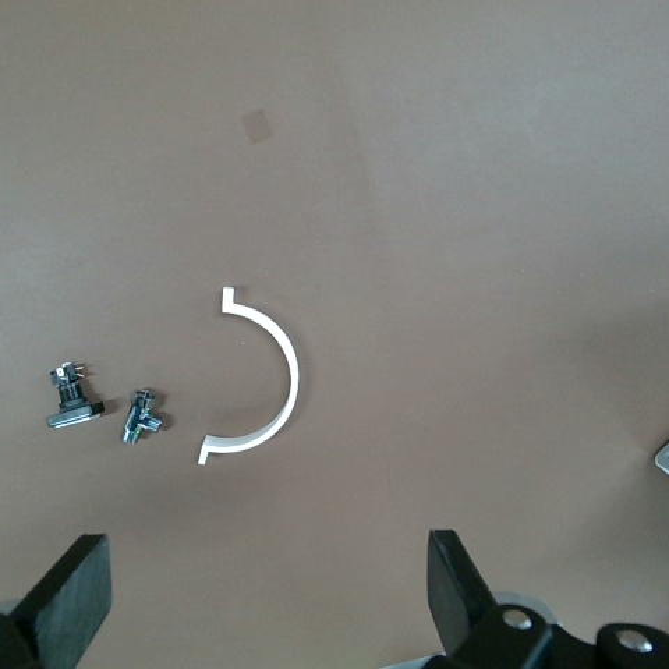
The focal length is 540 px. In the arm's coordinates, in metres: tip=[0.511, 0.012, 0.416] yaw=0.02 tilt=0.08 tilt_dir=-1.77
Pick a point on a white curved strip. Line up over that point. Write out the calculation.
White curved strip: pixel (215, 445)
Where the gripper would land: (303, 330)
Gap right in the image ≈ -0.100 m
Gap up in the image ≈ -0.125 m
Image right, in the arm's axes = (cos(yaw), sin(yaw)) = (cos(0.02), sin(0.02)) = (1.000, 0.020)
Image up, in the arm's axes = (-sin(yaw), cos(yaw)) = (-0.020, 1.000)
Move = gap right · image right + gap up · image up = -0.100 · (1.000, 0.020) + (-0.125) · (-0.020, 1.000) = (-0.098, -0.127) m
Target = tip + move = (0.511, 0.012) + (-0.098, -0.127) = (0.413, -0.115) m
Length of the move = √((-0.098)² + (-0.127)²) = 0.160 m
Lined up before the move (within 0.02 m)? 0.160 ≥ 0.02, so no
